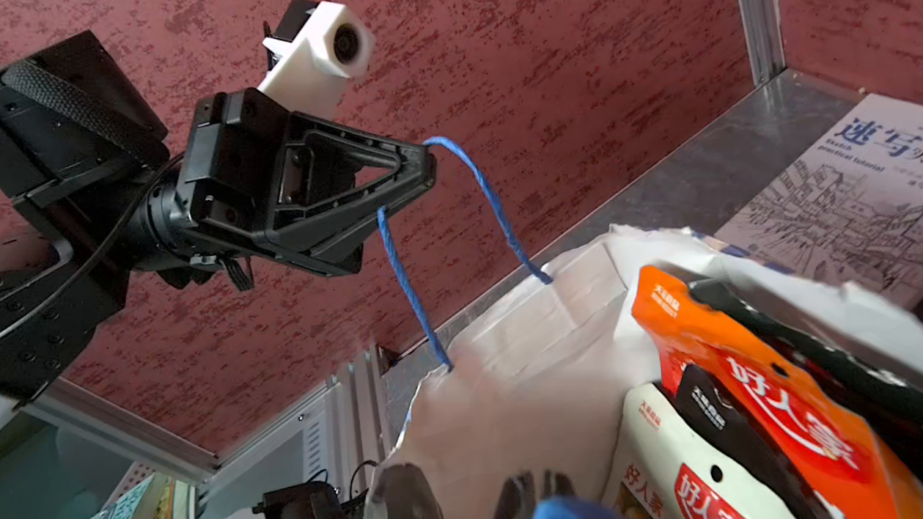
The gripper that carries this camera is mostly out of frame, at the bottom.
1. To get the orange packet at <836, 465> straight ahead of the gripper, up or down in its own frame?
Down.
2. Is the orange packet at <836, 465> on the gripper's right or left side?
right
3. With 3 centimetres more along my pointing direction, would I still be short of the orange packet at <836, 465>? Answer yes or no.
Yes.
